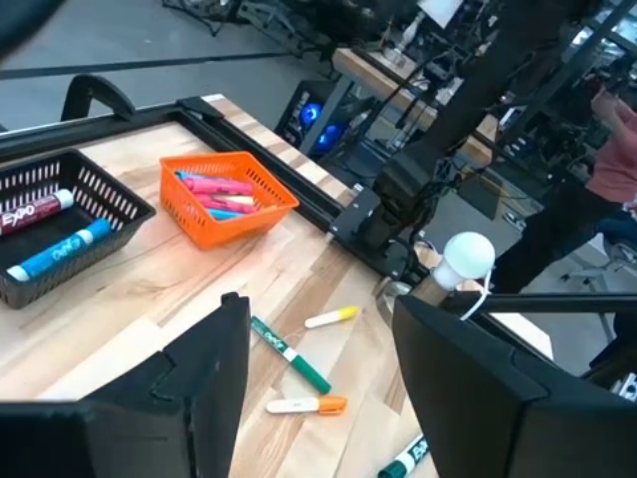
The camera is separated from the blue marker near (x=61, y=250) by 35.8 centimeters.
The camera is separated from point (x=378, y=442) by 41.6 centimeters.
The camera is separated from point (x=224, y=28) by 436.8 centimeters.
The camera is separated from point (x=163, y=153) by 58.7 centimeters.
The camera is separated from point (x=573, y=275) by 361.0 centimeters.
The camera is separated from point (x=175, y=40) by 342.5 centimeters.
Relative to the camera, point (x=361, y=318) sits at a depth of 54.6 centimeters.
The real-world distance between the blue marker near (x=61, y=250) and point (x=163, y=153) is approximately 26.3 centimeters.
